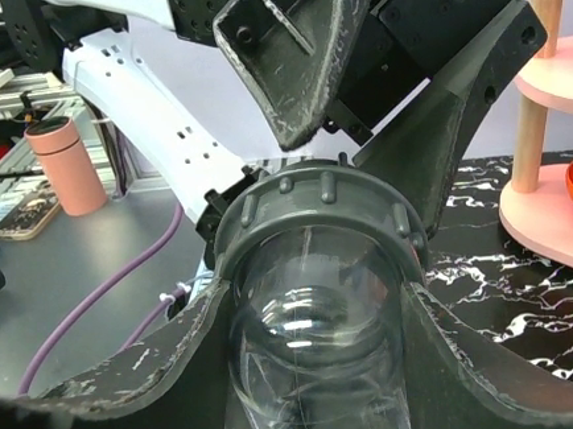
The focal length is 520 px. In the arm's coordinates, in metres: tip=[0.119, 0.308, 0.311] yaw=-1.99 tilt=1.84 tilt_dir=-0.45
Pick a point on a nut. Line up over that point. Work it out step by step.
Nut: at (316, 217)
Spot straight below the gripper: (321, 289)
Gap right in the picture ~ 0.002 m
Gap up in the picture ~ 0.000 m
Picture right, in the arm's axes = (cos(yaw), sin(yaw)) = (cos(-1.99), sin(-1.99)) = (-0.407, -0.913)
Picture up, in the arm's axes = (-sin(yaw), cos(yaw)) = (0.913, -0.407)
Move = gap right * picture right + gap up * picture up = 0.002 * (-0.407, -0.913) + 0.000 * (0.913, -0.407) = (-0.001, -0.002) m
Target = tip + move = (0.119, 0.308) + (-0.001, -0.002) = (0.118, 0.306) m
Length of the move = sqrt((-0.001)**2 + (-0.002)**2) = 0.002 m
Lined up before the move (within 0.02 m)? 0.002 < 0.02, so yes
